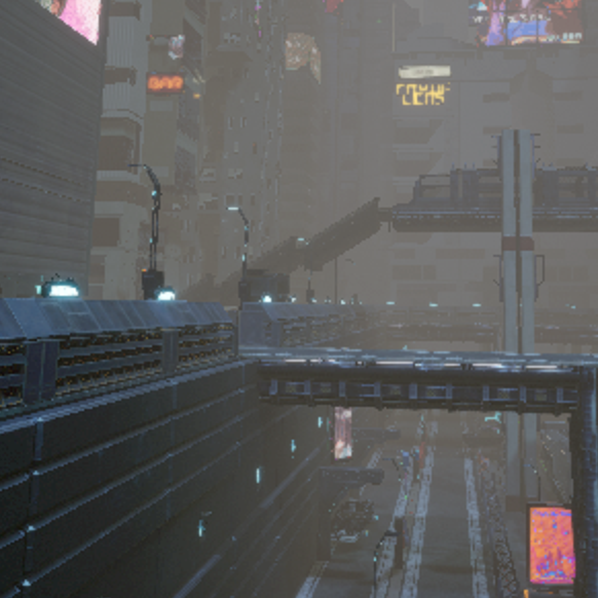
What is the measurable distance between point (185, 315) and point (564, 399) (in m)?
13.7

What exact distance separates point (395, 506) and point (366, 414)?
11817 mm

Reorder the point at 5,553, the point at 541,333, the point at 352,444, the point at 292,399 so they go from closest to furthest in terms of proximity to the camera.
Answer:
1. the point at 5,553
2. the point at 292,399
3. the point at 352,444
4. the point at 541,333

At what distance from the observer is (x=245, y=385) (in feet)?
84.6

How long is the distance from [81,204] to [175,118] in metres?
26.2

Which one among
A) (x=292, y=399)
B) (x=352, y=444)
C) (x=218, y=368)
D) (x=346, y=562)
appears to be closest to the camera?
(x=218, y=368)

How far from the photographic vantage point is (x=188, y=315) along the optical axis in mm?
21470

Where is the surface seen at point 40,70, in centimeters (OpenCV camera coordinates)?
(-1167, -1062, 3036)

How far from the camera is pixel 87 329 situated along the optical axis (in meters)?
15.5

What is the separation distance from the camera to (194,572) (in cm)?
2196

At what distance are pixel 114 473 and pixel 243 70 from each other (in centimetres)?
6655

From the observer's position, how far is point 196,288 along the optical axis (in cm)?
5373

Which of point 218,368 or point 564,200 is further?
point 564,200

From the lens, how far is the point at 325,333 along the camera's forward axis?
42348 mm

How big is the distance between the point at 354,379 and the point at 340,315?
72.2ft

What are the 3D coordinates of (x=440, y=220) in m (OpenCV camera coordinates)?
(10.98, -6.20, 48.99)

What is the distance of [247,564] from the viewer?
2620cm

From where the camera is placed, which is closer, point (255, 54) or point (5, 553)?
point (5, 553)

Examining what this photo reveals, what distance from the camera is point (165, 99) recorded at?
5827 centimetres

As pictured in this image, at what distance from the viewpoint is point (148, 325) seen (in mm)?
18481

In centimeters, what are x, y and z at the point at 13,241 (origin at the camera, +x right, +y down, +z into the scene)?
(-1202, -275, 2967)

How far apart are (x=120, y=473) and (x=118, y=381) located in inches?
88.8
